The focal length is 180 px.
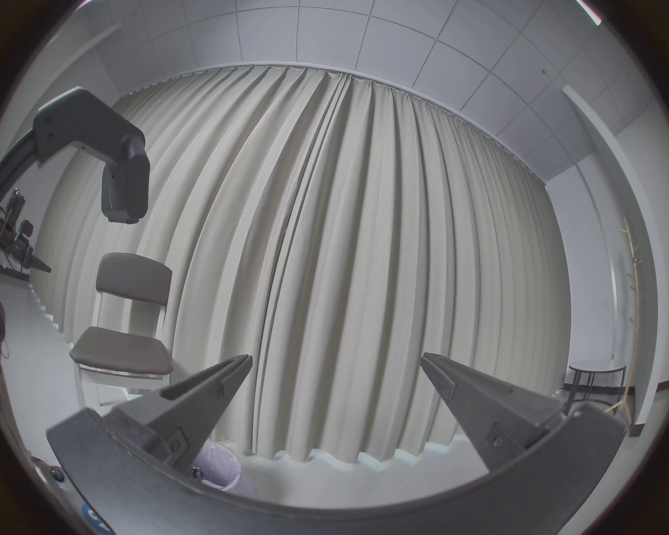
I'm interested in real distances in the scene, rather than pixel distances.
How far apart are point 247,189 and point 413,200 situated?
2.950 feet

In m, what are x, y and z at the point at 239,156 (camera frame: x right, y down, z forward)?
(-0.519, -0.607, 0.825)

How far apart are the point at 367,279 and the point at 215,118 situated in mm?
1505

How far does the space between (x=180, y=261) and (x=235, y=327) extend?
17.47 inches

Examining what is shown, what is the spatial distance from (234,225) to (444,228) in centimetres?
111.5

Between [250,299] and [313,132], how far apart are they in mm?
980

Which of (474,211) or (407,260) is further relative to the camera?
(474,211)

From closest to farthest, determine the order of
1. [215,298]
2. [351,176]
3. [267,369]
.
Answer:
1. [267,369]
2. [215,298]
3. [351,176]

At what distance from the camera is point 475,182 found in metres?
1.068

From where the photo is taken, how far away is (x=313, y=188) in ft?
2.716

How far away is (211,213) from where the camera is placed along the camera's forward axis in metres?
0.746

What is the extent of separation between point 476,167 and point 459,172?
277 mm

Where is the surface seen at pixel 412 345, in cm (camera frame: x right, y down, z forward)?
(35.0, 35.2, 73.9)

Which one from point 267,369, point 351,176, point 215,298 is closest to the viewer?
point 267,369

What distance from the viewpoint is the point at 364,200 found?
0.927 m

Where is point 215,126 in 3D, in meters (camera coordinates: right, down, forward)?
(-0.815, -0.961, 0.897)

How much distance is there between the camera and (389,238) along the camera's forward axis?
0.823 metres

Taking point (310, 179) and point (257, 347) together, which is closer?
point (257, 347)

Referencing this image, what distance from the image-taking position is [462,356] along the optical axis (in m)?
0.784

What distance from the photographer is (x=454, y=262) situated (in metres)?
0.895

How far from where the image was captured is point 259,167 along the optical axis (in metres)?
0.894

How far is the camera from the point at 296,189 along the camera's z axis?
820mm
